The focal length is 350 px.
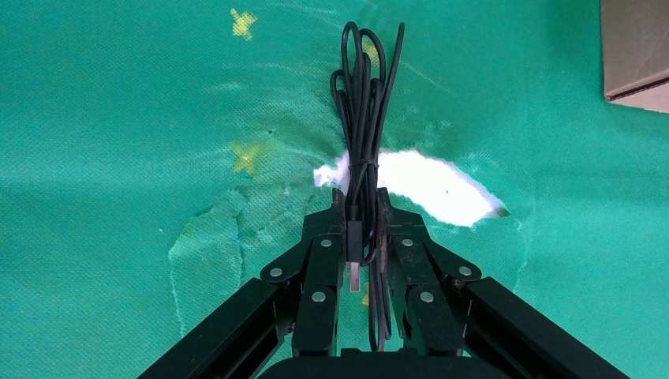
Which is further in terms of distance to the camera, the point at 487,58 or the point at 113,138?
the point at 487,58

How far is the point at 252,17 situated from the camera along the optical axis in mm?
179

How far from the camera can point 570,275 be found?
0.211 metres

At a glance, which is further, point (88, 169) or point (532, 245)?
point (532, 245)

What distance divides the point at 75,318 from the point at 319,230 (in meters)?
0.124

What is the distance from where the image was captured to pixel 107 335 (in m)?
0.156

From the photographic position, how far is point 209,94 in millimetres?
172

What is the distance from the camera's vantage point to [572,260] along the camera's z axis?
212 millimetres

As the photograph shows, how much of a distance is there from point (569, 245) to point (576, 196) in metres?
0.032

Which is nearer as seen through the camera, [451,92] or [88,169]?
[88,169]

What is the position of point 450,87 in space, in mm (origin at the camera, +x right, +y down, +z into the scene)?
(67, -62, 201)

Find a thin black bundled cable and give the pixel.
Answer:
(364,103)

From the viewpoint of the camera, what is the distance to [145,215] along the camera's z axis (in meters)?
0.163

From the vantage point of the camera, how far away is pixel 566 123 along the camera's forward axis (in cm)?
21.7

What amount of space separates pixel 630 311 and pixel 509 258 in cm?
9.5

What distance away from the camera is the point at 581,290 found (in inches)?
8.35

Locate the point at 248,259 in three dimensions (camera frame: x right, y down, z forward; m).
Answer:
(-0.044, 0.033, 0.170)

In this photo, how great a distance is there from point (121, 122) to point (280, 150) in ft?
0.250
